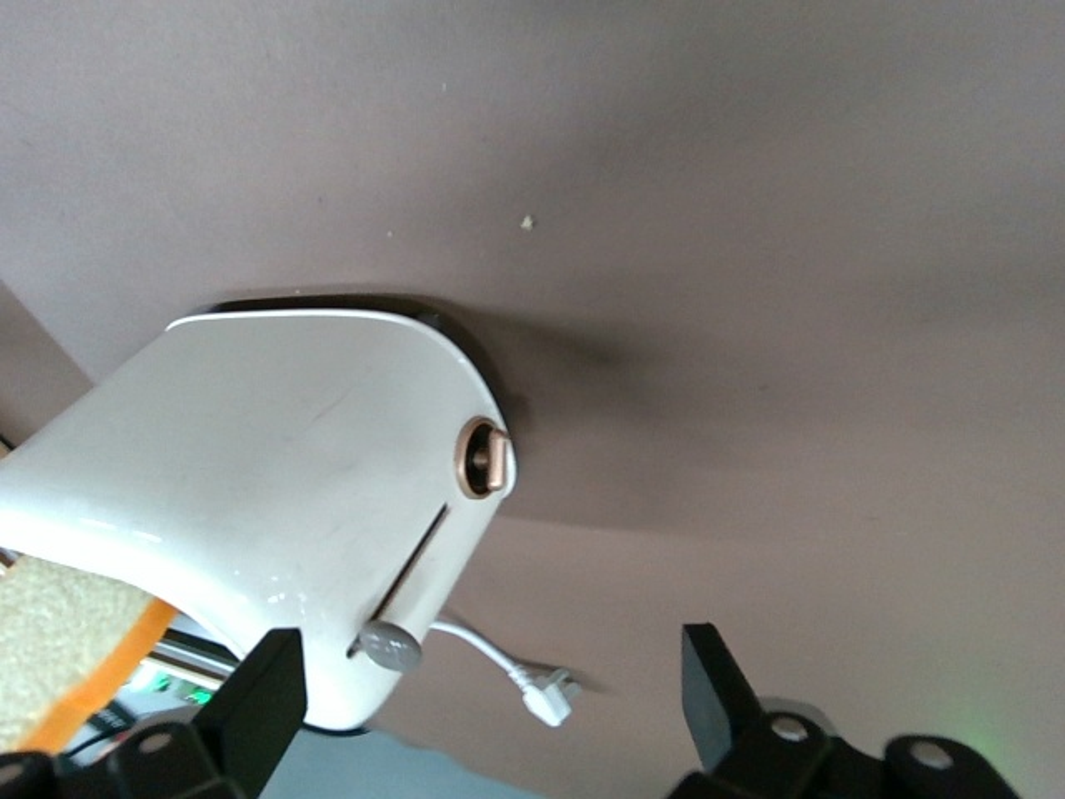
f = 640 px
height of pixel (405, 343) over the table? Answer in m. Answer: 0.031 m
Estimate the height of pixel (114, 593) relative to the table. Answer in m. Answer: 0.159 m
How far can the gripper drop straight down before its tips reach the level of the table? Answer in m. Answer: 0.155 m
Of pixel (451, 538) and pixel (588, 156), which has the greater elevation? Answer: pixel (451, 538)
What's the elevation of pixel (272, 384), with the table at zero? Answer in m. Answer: 0.072 m
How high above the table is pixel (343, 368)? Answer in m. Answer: 0.056 m
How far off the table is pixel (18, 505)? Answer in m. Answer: 0.151 m
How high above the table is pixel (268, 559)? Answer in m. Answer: 0.142 m
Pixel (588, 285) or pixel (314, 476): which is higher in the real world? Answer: pixel (314, 476)
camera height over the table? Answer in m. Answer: 0.223 m
